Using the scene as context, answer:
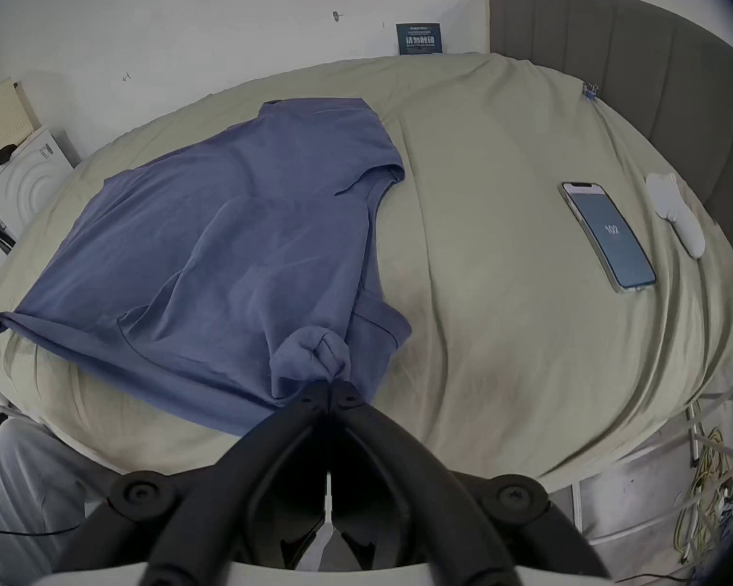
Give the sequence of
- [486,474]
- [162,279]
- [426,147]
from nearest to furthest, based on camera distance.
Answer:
[486,474]
[162,279]
[426,147]

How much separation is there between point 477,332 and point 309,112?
0.341 metres

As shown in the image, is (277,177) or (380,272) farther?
(277,177)

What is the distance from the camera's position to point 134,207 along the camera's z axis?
0.269 meters

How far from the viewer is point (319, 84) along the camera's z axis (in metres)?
0.517

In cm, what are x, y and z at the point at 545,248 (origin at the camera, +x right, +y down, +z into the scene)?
(16.3, -3.7, 21.1)

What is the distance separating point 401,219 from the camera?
0.786ft

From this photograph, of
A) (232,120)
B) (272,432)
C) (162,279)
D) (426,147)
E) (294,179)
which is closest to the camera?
(272,432)

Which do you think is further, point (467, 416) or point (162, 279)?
point (162, 279)

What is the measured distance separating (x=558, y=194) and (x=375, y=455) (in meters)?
0.316

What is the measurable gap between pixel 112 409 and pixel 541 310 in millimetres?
382

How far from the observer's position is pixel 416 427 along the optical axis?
0.150 metres

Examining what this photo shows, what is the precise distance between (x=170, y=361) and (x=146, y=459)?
9.4 centimetres

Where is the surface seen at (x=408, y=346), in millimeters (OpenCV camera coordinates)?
(28, 36, 178)

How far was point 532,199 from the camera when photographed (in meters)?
0.242

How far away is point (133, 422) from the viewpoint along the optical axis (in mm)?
160

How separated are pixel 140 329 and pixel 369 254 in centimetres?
21.6

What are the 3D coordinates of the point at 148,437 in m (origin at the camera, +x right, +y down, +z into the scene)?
(-0.175, 0.127, 0.156)

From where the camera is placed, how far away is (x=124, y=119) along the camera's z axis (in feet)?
2.540

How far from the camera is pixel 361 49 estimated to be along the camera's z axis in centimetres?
77.2

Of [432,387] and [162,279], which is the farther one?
[162,279]

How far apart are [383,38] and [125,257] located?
1132 millimetres

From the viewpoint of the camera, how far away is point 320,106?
319 millimetres
